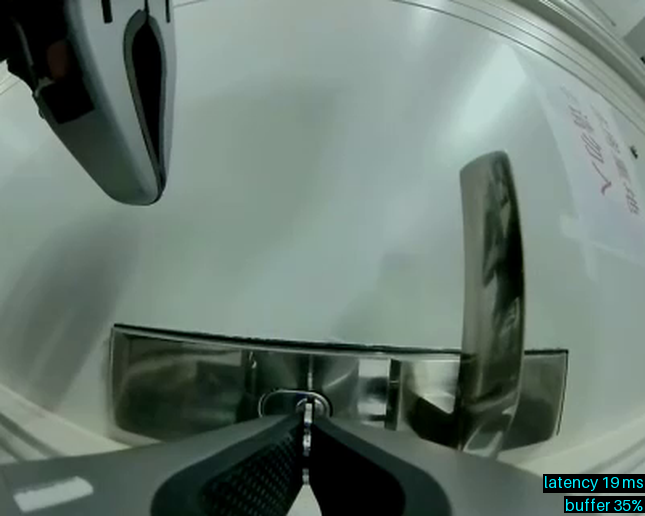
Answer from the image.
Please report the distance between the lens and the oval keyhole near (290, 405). 11.8 cm
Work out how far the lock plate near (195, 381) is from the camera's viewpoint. 11.8 cm
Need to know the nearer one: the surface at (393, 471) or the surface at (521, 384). the surface at (393, 471)
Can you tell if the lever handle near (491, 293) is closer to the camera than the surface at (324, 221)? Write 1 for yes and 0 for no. 1
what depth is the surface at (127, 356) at 12.1 cm
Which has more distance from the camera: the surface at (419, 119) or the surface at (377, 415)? the surface at (419, 119)
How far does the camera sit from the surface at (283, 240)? 15.0 cm
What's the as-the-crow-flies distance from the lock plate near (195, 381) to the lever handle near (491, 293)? 15.3 cm
